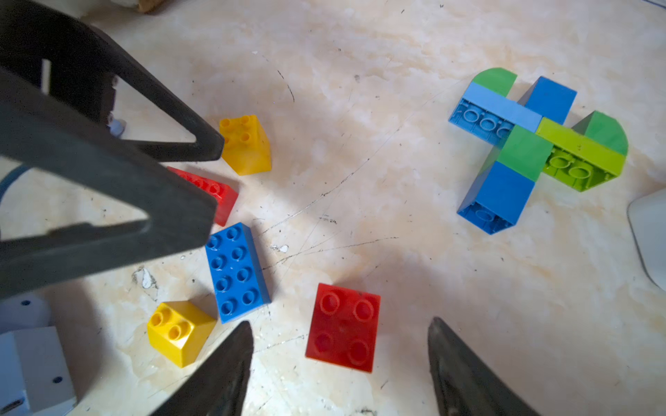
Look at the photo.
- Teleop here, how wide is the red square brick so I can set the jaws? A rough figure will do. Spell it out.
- three centimetres
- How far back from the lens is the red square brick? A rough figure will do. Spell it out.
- eleven centimetres
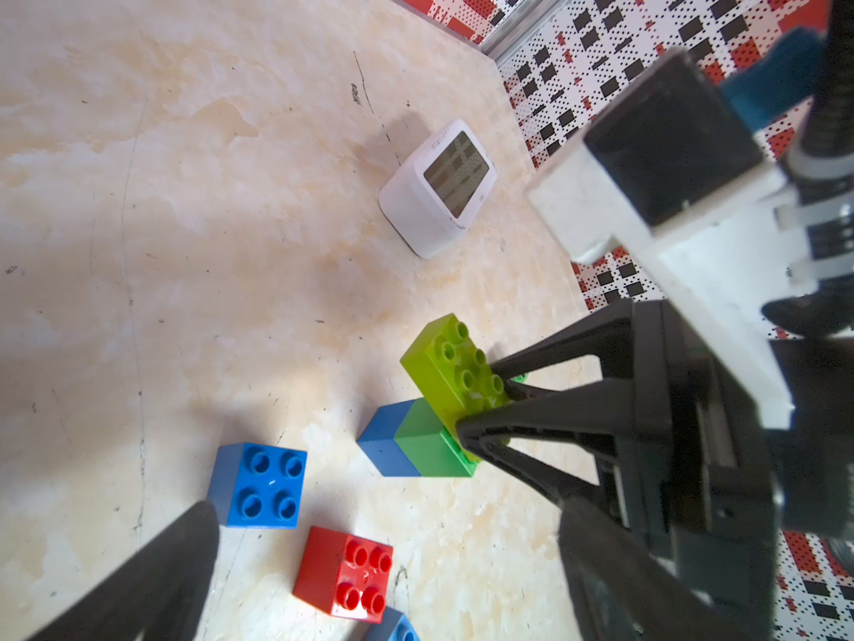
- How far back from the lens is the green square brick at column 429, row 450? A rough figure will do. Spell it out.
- twenty centimetres
